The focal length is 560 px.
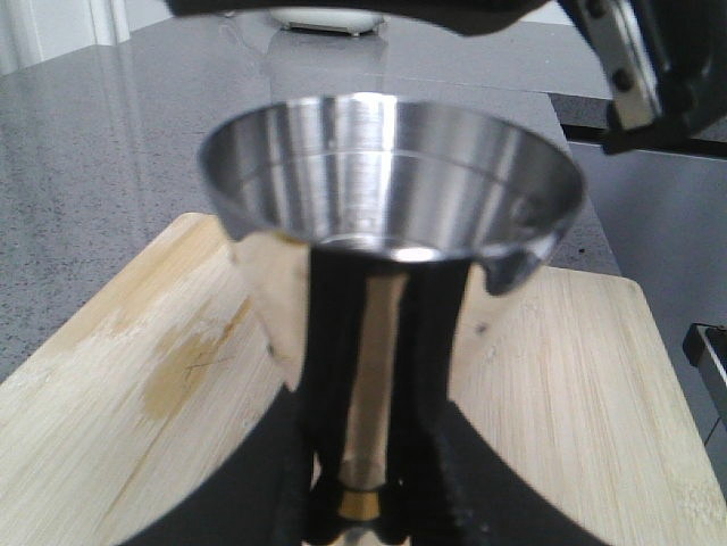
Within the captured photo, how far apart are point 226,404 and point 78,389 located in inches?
2.35

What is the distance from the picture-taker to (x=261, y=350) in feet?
0.83

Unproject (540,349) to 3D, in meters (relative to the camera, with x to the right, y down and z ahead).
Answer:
(0.084, 0.048, 0.268)

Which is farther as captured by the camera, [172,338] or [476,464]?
[172,338]

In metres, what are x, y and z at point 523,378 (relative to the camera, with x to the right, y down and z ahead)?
(0.071, 0.057, 0.251)

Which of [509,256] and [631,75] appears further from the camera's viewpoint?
[631,75]

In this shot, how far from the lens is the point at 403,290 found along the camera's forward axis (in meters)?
0.07

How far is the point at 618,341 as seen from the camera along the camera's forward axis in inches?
10.92

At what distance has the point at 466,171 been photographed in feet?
0.45

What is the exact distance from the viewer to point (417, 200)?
0.478 feet

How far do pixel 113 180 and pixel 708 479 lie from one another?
414 mm

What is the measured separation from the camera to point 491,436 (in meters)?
0.22

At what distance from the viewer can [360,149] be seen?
5.55 inches

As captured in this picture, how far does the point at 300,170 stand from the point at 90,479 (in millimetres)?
138

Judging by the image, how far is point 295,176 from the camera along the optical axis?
0.447 ft

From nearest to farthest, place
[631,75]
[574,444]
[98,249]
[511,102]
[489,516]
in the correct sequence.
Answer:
1. [489,516]
2. [631,75]
3. [574,444]
4. [98,249]
5. [511,102]

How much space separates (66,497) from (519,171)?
178 mm
